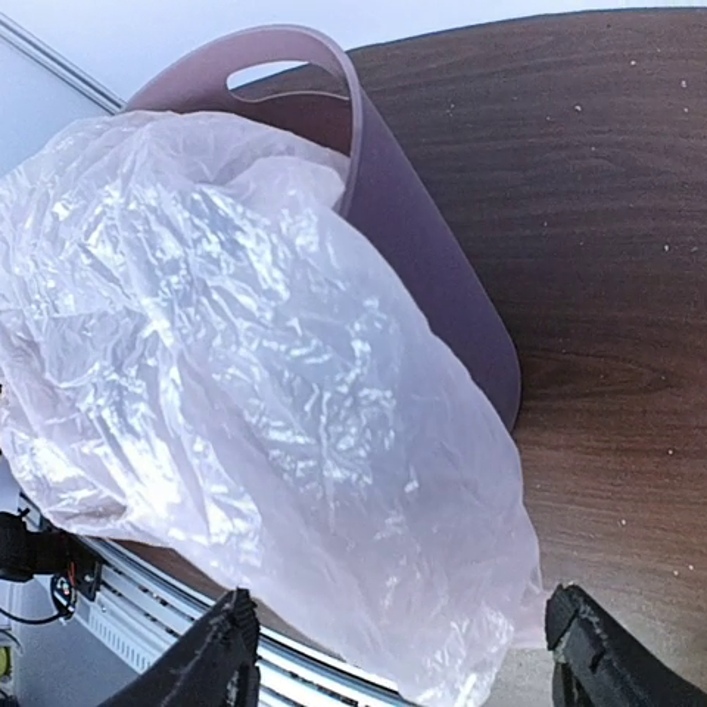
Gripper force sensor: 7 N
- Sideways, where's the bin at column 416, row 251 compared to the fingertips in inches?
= right: 0.2
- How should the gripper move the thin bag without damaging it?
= Pinch it gently and move it slowly so it doesn't tear or snag.
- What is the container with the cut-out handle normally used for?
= Holding trash
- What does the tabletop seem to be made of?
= It seems to be made of dark wood or a wood-look laminate.
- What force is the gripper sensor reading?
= 7 N
